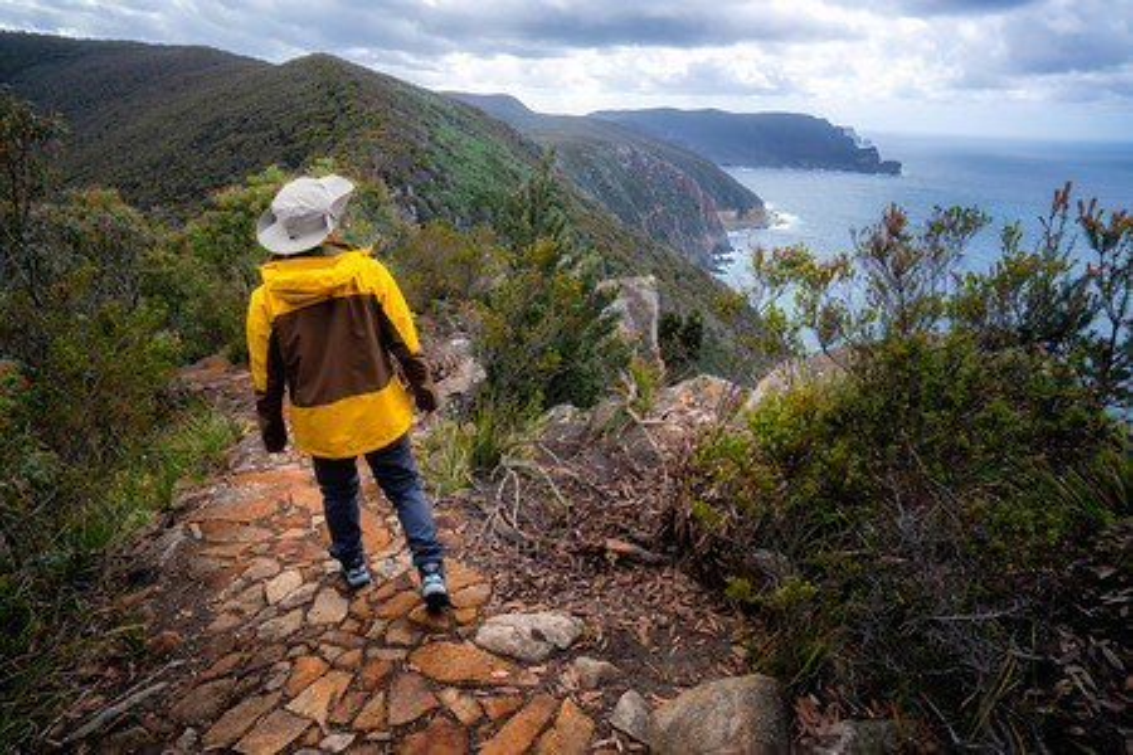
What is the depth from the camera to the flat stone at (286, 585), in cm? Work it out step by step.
Edges: (265, 598), (301, 574)
Real size across the line of sight ≈ 22.4 cm
Apparent size = √((301 − 265)² + (598 − 574)²) = 43 px
Focal length ≈ 560 px
Depth = focal length × real size / apparent size = 560 × 22.4 / 43 = 291.7 cm
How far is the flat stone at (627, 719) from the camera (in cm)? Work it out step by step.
Edges: (613, 708), (648, 729)
Real size across the line of sight ≈ 15.1 cm
Apparent size = √((648 − 613)² + (729 − 708)²) = 41 px
Depth = focal length × real size / apparent size = 560 × 15.1 / 41 = 206.2 cm
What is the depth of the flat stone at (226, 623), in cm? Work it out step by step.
Edges: (208, 629), (240, 617)
Real size across the line of sight ≈ 16.2 cm
Apparent size = √((240 − 208)² + (629 − 617)²) = 34 px
Depth = focal length × real size / apparent size = 560 × 16.2 / 34 = 266.8 cm
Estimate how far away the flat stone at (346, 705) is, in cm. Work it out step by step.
Edges: (360, 690), (335, 723)
Real size across the line of sight ≈ 15.9 cm
Apparent size = √((360 − 335)² + (723 − 690)²) = 41 px
Depth = focal length × real size / apparent size = 560 × 15.9 / 41 = 217.2 cm
